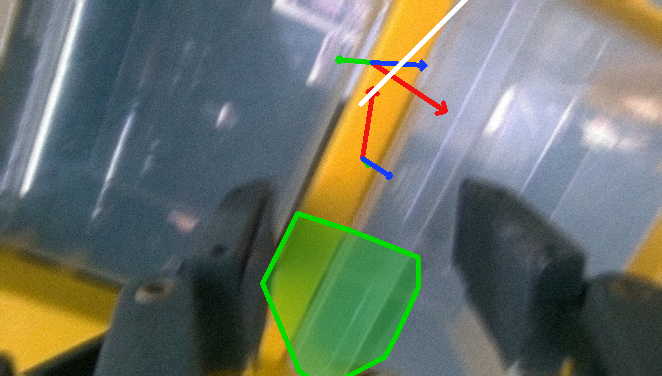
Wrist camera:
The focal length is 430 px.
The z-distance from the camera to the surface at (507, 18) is eighty-six millimetres.
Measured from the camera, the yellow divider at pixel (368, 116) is one hundred one millimetres away.
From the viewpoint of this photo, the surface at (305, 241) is one hundred eight millimetres away.
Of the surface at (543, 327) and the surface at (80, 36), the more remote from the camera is the surface at (80, 36).
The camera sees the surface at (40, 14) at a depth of ninety-three millimetres.
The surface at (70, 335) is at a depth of ninety-four millimetres.
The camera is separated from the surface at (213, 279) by sixty-eight millimetres.
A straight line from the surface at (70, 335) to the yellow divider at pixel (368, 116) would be eighty-three millimetres long.
